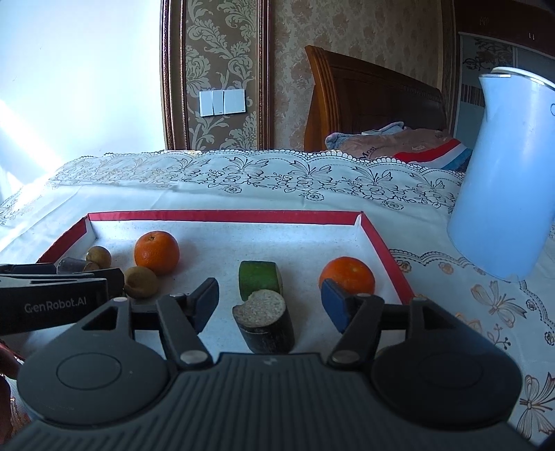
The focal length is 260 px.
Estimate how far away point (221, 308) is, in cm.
19.1
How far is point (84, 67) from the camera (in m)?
0.559
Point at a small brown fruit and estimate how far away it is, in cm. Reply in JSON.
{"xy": [141, 282], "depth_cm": 18.6}
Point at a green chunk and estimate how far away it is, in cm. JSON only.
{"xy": [257, 276], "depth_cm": 18.1}
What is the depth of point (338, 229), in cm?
26.1
